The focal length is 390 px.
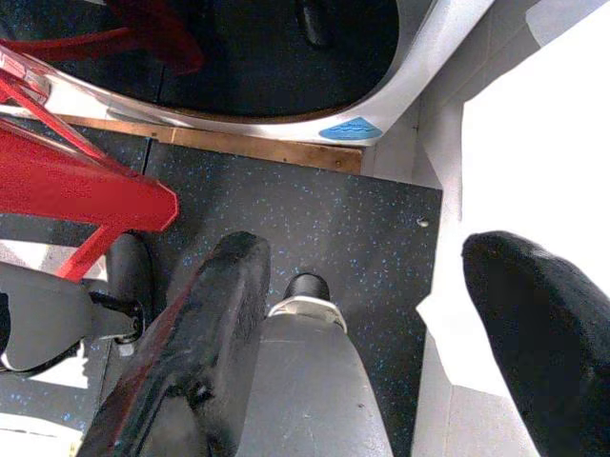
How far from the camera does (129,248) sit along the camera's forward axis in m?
0.61

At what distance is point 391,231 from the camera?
0.64 meters

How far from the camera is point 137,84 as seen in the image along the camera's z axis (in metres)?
0.58

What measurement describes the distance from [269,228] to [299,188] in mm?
82

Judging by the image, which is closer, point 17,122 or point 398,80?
point 398,80

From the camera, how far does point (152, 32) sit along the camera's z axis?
49.5cm

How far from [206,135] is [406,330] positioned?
19.58 inches

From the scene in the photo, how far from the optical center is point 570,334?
0.06m

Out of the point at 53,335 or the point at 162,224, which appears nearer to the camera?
the point at 53,335

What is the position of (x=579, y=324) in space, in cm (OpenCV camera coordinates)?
(4.4, 1.6, 6.2)

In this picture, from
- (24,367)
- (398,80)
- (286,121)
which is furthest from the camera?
(286,121)

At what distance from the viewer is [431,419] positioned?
0.57m

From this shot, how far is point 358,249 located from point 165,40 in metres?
0.42

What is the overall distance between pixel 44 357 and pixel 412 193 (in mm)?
537

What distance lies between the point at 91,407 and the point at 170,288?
0.23m

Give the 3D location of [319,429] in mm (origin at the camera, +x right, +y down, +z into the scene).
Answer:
(4, 58, 109)

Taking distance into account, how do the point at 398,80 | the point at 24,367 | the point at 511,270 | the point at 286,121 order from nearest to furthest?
the point at 511,270 < the point at 24,367 < the point at 398,80 < the point at 286,121

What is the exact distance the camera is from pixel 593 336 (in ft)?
0.20

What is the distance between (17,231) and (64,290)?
0.34 metres

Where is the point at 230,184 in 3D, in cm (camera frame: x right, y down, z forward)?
(-12.6, -6.8, 64.3)

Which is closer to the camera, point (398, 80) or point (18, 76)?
point (398, 80)

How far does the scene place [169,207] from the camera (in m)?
0.61

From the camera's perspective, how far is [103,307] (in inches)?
19.65
